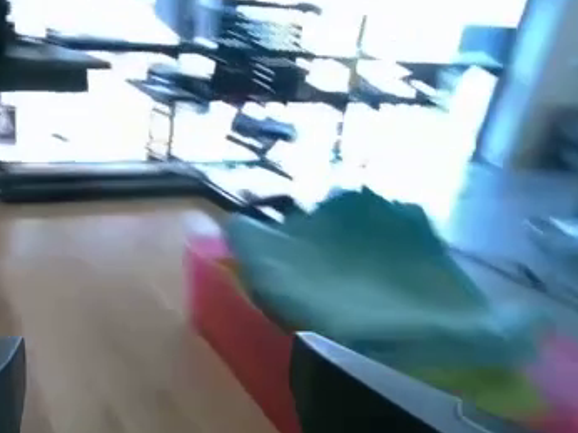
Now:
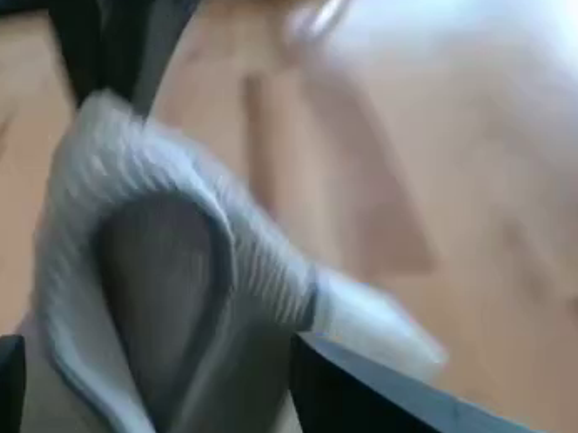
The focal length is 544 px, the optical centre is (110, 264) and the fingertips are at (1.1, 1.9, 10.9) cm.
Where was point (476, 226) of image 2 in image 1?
[87, 413]
